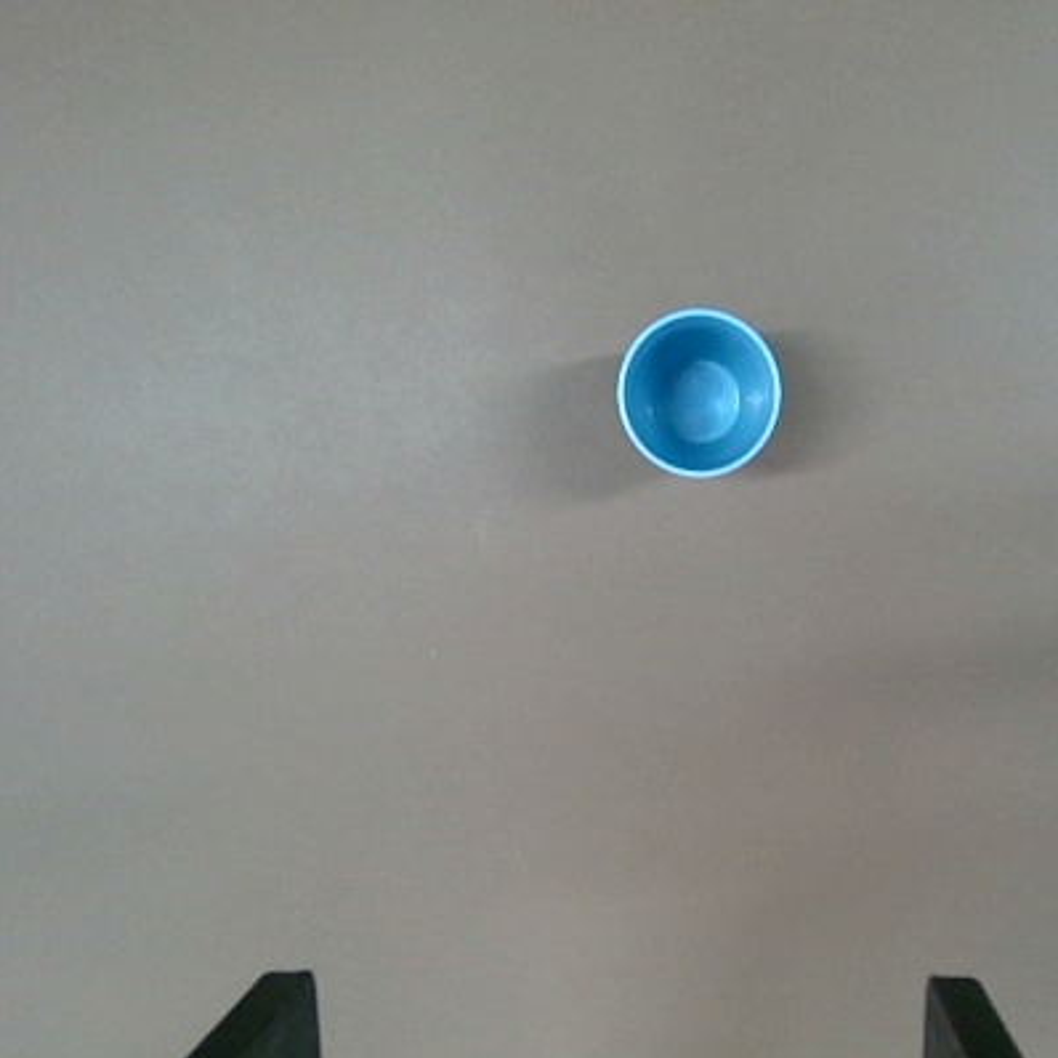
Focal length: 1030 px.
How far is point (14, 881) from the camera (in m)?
0.65
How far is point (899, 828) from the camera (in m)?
0.65
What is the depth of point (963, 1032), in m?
0.13
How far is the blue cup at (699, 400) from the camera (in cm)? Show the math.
True size ~ 8.5 cm
Endpoints: (699, 309), (699, 477)
Apparent size = 477 - 309 = 168 px
Depth = focal length * true size / apparent size = 1030 * 8.5 / 168 = 52.1 cm
